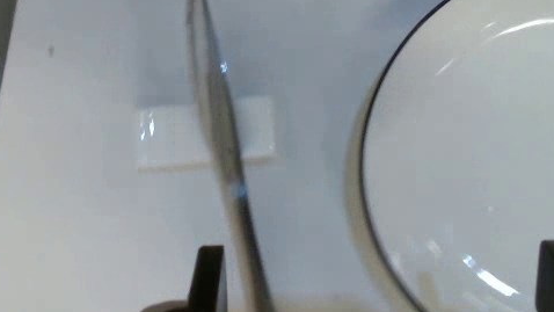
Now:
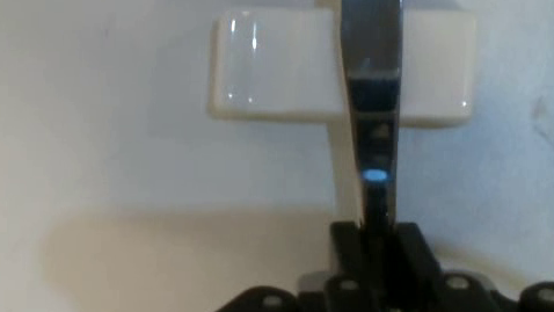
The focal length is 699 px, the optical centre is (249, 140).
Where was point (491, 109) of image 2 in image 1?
[299, 148]
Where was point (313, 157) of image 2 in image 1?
[202, 189]
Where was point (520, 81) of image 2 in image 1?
[313, 129]
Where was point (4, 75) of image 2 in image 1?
[20, 165]
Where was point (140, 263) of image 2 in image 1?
[109, 267]
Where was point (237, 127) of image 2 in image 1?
[156, 177]
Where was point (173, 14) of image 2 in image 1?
[113, 116]
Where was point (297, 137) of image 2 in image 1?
[191, 179]
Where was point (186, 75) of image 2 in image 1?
[124, 151]
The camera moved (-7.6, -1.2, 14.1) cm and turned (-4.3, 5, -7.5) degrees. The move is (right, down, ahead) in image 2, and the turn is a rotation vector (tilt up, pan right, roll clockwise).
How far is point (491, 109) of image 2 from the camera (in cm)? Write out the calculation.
In image 1: (299, 148)
Lens distortion: small
Without the rotation = (299, 148) rotated by (4.3, -5, 7.5) degrees = (240, 98)
Shift in x = 240 - 491 = -251 px
Pixels from centre = 240 - 249 = -9 px
Depth = (focal length * move right - pixels from centre * move ahead) / shift = (699 * (-7.6) - (-9) * 14.1) / (-251) = (-5312.4 - (-126.9)) / (-251) = -5185.5 / (-251) = 20.7 cm
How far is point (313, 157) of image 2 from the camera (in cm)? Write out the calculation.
In image 1: (202, 189)
Lens distortion: small
Without the rotation = (202, 189) rotated by (4.3, -5, 7.5) degrees = (138, 126)
Shift in x = 138 - 313 = -175 px
Pixels from centre = 138 - 249 = -111 px
Depth = (focal length * move right - pixels from centre * move ahead) / shift = (699 * (-7.6) - (-111) * 14.1) / (-175) = (-5312.4 - (-1565.1)) / (-175) = -3747.3 / (-175) = 21.4 cm
